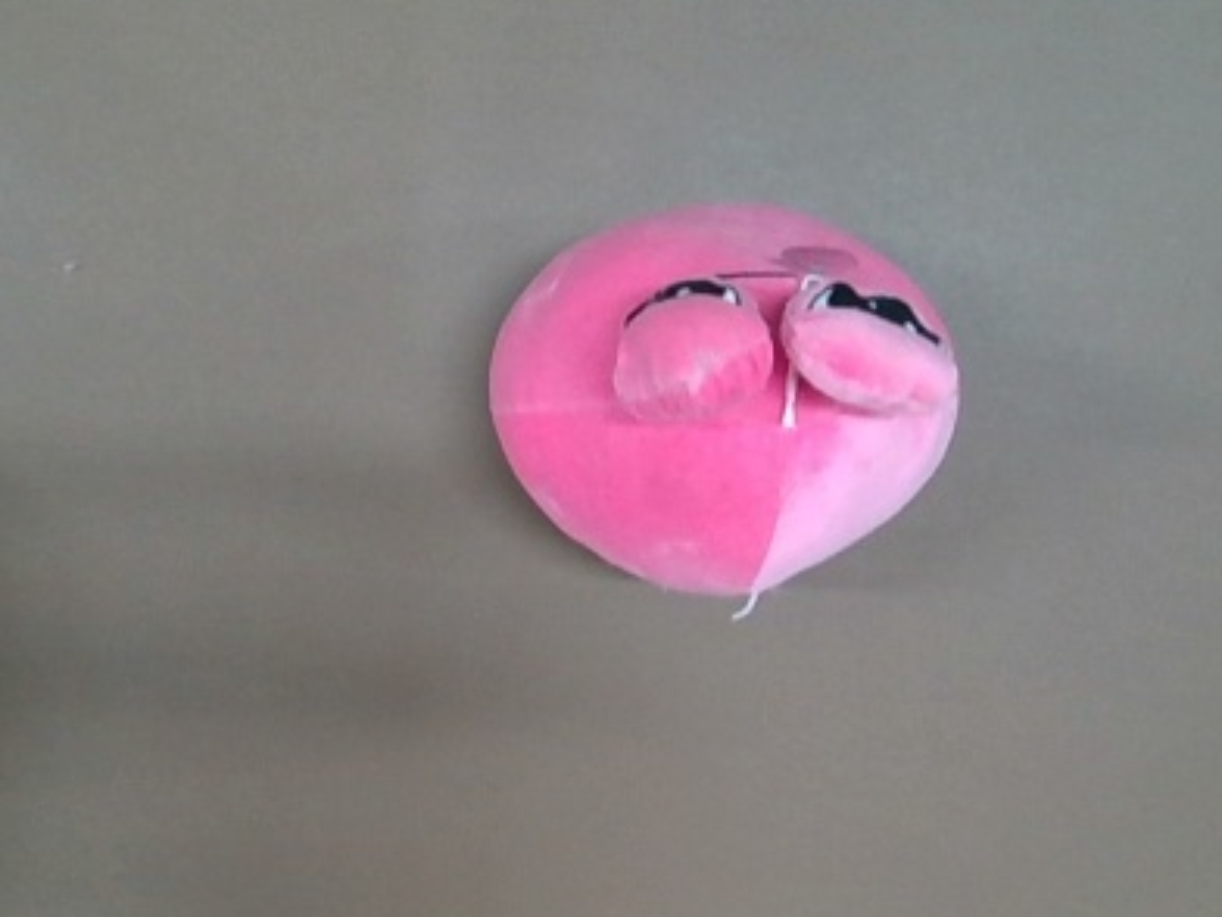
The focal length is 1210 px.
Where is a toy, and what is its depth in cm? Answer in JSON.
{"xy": [721, 428], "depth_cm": 41.4}
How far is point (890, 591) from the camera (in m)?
0.582
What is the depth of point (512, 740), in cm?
60.2
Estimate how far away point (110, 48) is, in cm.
53.5
